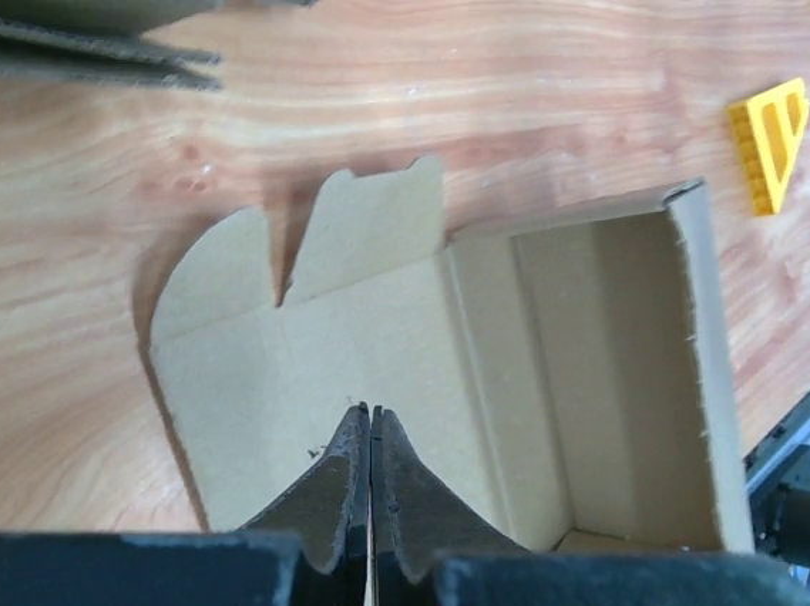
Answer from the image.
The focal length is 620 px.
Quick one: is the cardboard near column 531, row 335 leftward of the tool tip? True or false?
False
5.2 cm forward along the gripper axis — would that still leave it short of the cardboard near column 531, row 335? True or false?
True
